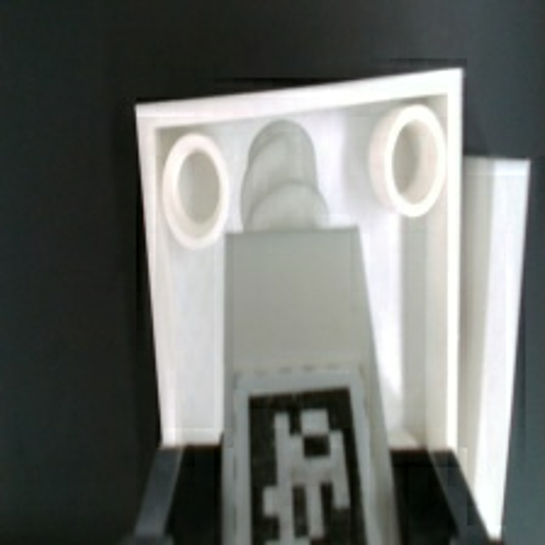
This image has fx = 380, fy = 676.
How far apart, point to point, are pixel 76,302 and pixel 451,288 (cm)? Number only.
22.1
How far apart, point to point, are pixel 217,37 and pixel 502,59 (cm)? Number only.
16.5
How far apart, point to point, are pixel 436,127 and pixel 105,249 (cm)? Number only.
18.7
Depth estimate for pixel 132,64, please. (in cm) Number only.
20.7
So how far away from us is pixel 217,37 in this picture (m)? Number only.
0.210
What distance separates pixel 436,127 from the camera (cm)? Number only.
21.1
